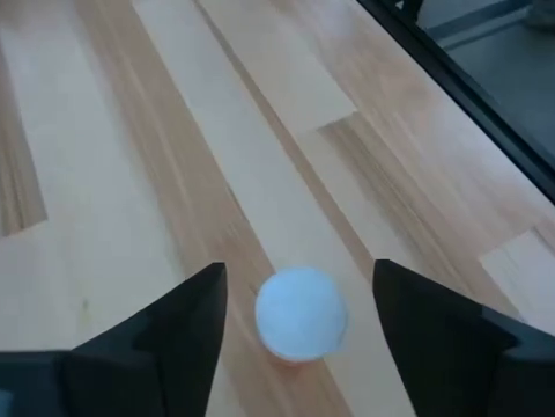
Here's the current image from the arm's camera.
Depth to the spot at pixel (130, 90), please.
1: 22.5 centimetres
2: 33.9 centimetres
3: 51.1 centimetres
1

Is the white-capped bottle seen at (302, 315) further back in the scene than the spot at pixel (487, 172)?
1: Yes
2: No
2

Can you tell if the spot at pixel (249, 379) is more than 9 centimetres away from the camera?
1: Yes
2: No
1

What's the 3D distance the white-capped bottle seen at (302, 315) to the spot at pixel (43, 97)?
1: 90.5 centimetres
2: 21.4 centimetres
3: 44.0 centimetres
2

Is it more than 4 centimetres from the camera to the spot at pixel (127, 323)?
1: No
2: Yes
2

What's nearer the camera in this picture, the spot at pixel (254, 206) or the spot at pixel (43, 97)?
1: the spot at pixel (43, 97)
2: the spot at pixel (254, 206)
2

